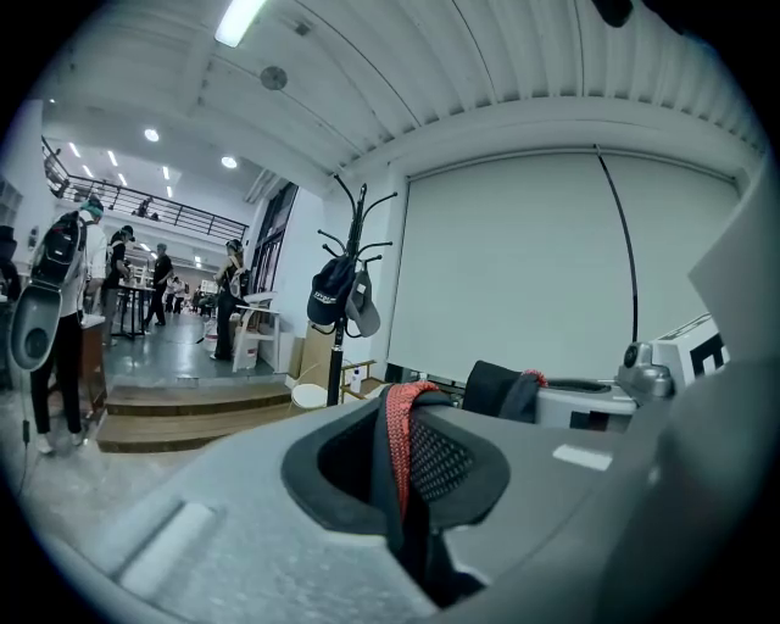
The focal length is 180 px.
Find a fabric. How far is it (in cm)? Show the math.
Pixel: (361, 289)
Edge pixels: (354, 281), (368, 335)
Apparent size = sqrt((368 - 354)^2 + (335 - 281)^2) = 56 px
Physical size ≈ 22.4 cm
Distance = focal length * physical size / apparent size = 180 * 22.4 / 56 = 72.0 cm
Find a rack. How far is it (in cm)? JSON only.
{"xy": [350, 250], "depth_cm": 73.5}
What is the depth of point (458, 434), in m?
0.06
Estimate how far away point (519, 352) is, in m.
0.97
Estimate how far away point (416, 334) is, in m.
1.42
